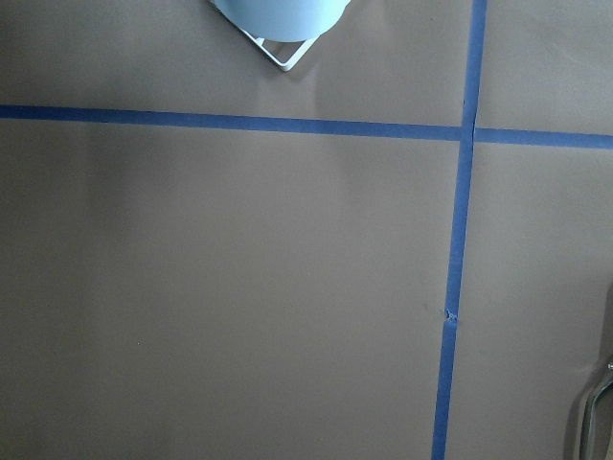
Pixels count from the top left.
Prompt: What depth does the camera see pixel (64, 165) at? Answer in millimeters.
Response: 336

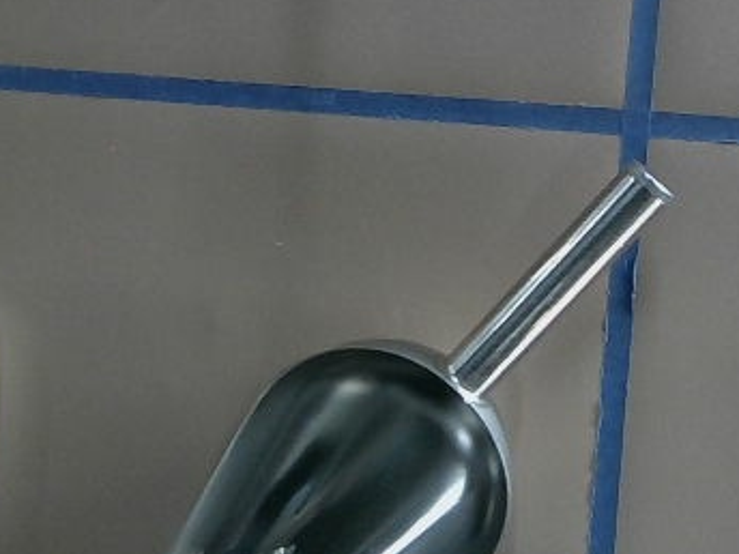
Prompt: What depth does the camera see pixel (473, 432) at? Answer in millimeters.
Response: 341

